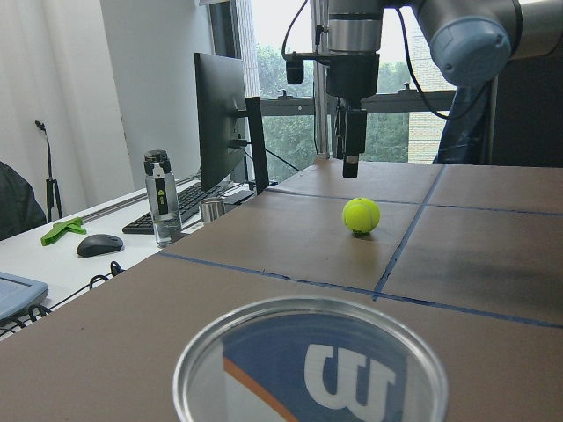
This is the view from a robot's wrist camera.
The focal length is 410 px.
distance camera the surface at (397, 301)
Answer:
21.0 inches
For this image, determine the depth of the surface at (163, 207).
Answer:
38.8 inches
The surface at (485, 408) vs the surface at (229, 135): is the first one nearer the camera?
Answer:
yes
